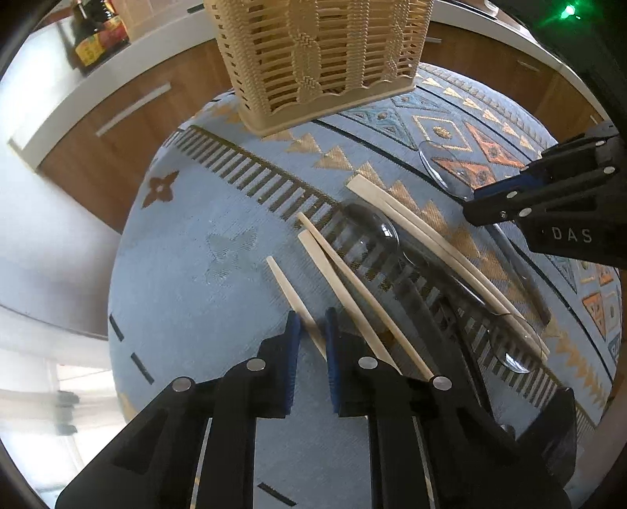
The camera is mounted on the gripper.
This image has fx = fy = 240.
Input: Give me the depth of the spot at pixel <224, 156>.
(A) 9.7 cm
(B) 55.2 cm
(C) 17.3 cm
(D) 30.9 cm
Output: (C) 17.3 cm
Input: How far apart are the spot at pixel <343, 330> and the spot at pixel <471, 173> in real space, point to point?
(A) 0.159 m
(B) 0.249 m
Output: (A) 0.159 m
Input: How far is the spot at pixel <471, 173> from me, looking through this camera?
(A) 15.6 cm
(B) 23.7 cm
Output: (A) 15.6 cm
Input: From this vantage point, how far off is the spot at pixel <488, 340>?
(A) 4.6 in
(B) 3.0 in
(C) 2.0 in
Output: (A) 4.6 in
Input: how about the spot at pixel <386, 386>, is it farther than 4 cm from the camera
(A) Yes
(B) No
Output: (A) Yes
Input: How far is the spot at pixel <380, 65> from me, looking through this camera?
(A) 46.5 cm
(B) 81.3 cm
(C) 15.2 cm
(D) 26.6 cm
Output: (C) 15.2 cm
